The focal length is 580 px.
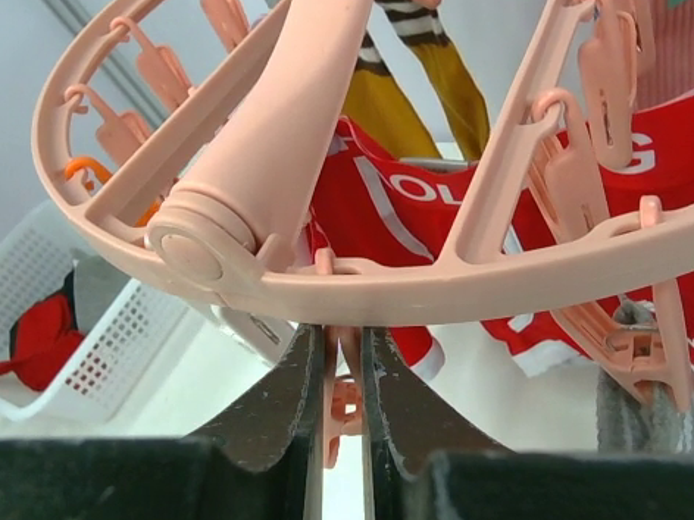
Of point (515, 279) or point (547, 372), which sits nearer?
point (515, 279)

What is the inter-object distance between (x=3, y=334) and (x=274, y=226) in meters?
0.834

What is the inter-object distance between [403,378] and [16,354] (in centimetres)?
78.8

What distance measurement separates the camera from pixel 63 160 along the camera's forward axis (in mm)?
188

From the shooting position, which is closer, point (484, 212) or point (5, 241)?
point (484, 212)

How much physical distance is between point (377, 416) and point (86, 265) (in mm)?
775

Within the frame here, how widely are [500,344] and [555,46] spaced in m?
0.376

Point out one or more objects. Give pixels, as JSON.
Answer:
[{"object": "hanger", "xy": [377, 284]}, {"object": "pink clip", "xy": [343, 403]}]

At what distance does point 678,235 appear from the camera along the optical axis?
105mm

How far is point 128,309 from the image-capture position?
609 millimetres

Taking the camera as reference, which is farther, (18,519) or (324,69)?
(324,69)

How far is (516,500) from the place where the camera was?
0.106 feet

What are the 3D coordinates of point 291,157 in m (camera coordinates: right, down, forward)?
(-0.013, -0.025, 0.139)

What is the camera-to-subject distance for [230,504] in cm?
3.4

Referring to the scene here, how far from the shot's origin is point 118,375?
2.056 feet

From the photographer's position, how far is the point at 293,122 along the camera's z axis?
0.459ft

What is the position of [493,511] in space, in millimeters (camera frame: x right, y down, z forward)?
(8, 14, 32)

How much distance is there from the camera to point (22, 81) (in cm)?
81.3
